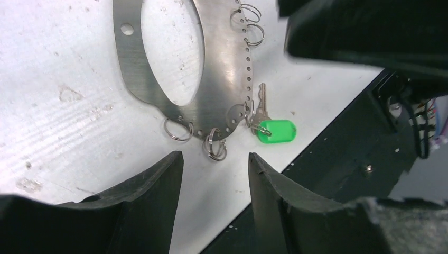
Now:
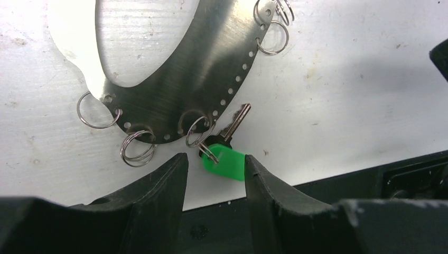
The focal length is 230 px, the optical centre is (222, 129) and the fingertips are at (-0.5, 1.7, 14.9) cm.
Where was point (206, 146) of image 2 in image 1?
[257, 124]
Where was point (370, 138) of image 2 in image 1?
[346, 71]
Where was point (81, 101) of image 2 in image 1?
[167, 126]
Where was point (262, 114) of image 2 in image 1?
[275, 86]
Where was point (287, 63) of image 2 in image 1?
[269, 47]
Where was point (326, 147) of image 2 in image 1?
[325, 91]
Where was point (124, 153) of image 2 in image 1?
[212, 153]
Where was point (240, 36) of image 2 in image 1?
[234, 41]
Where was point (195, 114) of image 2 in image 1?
[236, 105]
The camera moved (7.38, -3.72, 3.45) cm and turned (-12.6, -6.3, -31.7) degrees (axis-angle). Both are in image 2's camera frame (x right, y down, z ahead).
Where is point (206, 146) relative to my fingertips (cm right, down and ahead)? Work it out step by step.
Same point in image 1: (257, 124)
Lens distortion: small
Corrected for the turn = (257, 124) rotated by (12.6, 6.3, 31.7) degrees = (294, 102)
Parallax in x = 294 - 206 = 88 px
Pixels from centre = 294 - 222 = 72 px
Depth = (focal length · move right - pixels from centre · move ahead) / parallax = (230 · 7.38 - 72 · 3.45) / 88 = (1697.4 - 248.4) / 88 = 1449 / 88 = 16.5 cm
Right of the camera = (x - centre x) · depth / focal length = (206 - 222) · 16.5 / 230 = -1.1 cm
Down from the camera = (y - centre y) · depth / focal length = (146 - 129) · 16.5 / 230 = 1.2 cm
Offset = (right, down, depth) - fingertips = (-1.1, 1.2, 16.5) - (-0.5, 1.7, 14.9) = (-0.6, -0.5, 1.6) cm
Between the fingers? maybe
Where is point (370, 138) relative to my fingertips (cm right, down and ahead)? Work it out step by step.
Same point in image 1: (346, 71)
Lens distortion: small
Corrected for the turn = (346, 71) rotated by (12.6, 6.3, 31.7) degrees = (416, 103)
Parallax in x = 416 - 370 = 46 px
Pixels from centre = 416 - 222 = 194 px
Depth = (focal length · move right - pixels from centre · move ahead) / parallax = (230 · 7.38 - 194 · 3.45) / 46 = (1697.4 - 669.3) / 46 = 1028.1 / 46 = 22.3 cm
Right of the camera ≈ 14.5 cm
Down from the camera ≈ 0.8 cm
Offset = (right, down, depth) - fingertips = (14.5, 0.8, 22.3) - (-0.5, 1.7, 14.9) = (15.0, -0.9, 7.4) cm
Between the fingers? no
